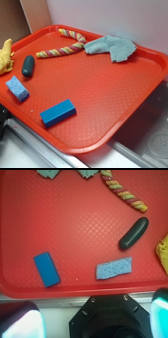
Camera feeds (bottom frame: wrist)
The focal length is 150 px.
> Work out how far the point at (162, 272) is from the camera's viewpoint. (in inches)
10.4
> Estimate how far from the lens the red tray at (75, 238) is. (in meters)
0.277
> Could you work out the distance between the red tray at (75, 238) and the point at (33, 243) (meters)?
0.078
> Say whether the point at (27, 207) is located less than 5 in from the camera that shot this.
Nope
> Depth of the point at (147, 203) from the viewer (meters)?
0.275
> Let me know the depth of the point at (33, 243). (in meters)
0.281
